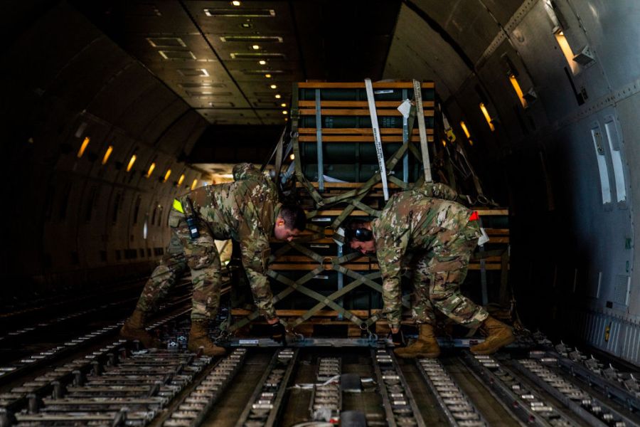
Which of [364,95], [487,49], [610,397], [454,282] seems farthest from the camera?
[487,49]

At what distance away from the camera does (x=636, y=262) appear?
21.8 ft

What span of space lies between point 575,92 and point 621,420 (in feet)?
14.0

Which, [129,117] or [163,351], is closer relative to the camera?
[163,351]

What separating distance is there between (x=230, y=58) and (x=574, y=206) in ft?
27.7

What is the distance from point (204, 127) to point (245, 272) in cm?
1590

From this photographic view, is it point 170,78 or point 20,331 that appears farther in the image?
point 170,78

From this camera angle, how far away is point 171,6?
1090cm

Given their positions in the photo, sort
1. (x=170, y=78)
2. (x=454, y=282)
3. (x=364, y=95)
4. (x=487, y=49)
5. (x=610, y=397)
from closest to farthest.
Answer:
(x=610, y=397) < (x=454, y=282) < (x=364, y=95) < (x=487, y=49) < (x=170, y=78)

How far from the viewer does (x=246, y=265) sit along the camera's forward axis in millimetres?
6527

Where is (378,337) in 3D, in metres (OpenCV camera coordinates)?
(0.63, 1.33, 7.14)

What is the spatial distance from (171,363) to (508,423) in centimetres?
315

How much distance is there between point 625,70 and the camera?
6262mm

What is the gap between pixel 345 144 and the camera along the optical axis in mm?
7812

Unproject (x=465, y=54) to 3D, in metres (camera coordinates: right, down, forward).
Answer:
(2.25, -2.46, 10.35)

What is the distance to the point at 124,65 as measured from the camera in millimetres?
13812

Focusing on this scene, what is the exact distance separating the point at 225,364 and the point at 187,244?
53.8 inches

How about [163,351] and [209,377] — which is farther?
[163,351]

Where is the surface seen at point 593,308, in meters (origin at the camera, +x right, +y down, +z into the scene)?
(3.09, 1.07, 7.54)

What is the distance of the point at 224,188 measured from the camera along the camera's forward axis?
6.84 meters

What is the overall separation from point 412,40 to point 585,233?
5.33m

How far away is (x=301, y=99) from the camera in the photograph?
26.0 ft

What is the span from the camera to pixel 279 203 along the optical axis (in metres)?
6.78
